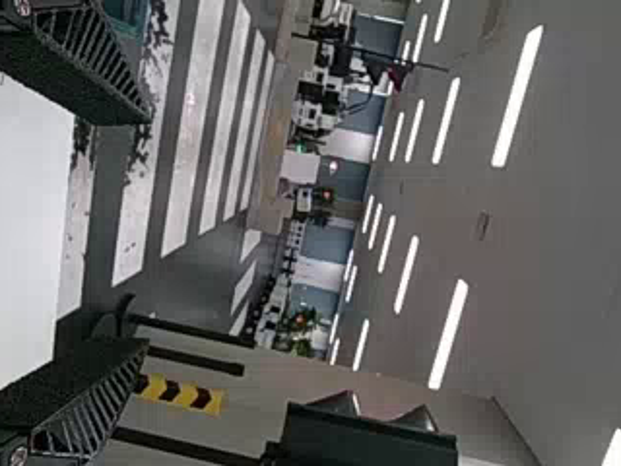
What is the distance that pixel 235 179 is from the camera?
5.28m

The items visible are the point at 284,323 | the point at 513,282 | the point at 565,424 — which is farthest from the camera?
the point at 284,323

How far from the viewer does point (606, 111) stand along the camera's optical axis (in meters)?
2.60

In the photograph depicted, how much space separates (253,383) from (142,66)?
6.596ft

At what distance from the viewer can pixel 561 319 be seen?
8.460 ft

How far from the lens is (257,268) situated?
9343mm

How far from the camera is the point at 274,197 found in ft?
25.49

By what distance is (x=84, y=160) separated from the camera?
1.94m

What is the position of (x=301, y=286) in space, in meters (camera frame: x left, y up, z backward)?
(0.291, -1.724, -13.598)

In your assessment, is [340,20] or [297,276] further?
[297,276]

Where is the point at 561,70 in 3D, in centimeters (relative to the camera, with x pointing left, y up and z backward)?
(-191.6, 123.9, -323.3)

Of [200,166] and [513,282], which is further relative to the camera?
[200,166]

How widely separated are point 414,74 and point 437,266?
6059 mm

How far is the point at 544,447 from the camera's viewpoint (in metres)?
2.48

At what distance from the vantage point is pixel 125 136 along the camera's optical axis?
89.03 inches

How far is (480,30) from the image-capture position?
18.268 ft

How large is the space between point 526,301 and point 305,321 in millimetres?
8393

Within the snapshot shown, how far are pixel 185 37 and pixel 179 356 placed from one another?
204.5 centimetres

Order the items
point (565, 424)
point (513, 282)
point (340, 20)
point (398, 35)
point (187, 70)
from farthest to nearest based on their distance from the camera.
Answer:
point (398, 35) → point (340, 20) → point (513, 282) → point (187, 70) → point (565, 424)

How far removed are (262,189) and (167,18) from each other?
14.747 ft

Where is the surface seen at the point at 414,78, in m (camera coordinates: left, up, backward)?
(-2.344, 3.499, -9.556)

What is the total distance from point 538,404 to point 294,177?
22.892 feet

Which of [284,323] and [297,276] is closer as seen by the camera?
[284,323]
